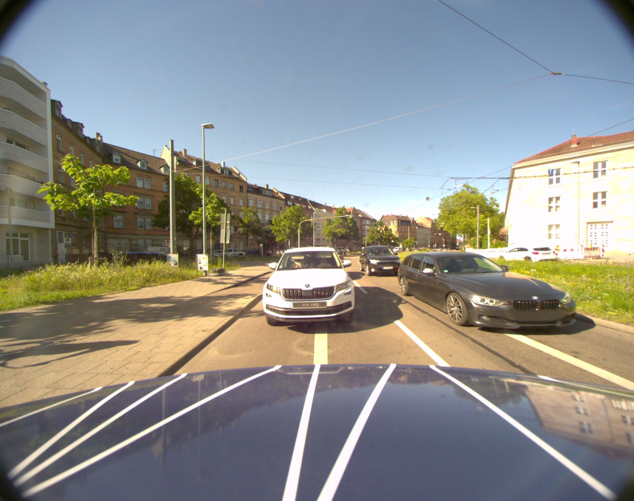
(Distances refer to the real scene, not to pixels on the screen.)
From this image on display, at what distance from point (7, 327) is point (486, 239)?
169 ft

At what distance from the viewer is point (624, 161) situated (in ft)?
81.6

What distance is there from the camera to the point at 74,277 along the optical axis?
8.12 meters

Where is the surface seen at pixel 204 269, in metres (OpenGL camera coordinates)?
(-6.30, -0.91, -12.35)

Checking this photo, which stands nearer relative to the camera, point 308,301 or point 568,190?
point 308,301

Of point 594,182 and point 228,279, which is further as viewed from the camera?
point 594,182

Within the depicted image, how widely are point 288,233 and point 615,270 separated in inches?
1273

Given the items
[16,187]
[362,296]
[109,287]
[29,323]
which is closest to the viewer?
[29,323]

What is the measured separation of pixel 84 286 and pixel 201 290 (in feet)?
12.2

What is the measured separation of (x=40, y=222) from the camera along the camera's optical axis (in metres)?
22.1

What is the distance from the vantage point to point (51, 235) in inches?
930

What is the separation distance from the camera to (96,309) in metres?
5.98

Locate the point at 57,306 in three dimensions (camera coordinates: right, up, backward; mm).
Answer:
(-7138, -1467, -6093)

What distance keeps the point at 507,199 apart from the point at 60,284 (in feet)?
227

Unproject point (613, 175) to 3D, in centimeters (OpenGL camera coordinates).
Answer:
(3359, 883, -2535)

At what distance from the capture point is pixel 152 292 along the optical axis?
27.0 feet

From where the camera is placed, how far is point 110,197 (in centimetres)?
1047

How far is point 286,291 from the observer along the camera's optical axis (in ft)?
13.4

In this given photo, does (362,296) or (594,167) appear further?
(594,167)

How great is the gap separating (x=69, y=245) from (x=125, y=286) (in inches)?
1138

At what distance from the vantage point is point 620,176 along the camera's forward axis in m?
25.0

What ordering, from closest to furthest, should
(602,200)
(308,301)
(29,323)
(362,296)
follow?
(308,301), (29,323), (362,296), (602,200)

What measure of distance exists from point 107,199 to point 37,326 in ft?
25.1
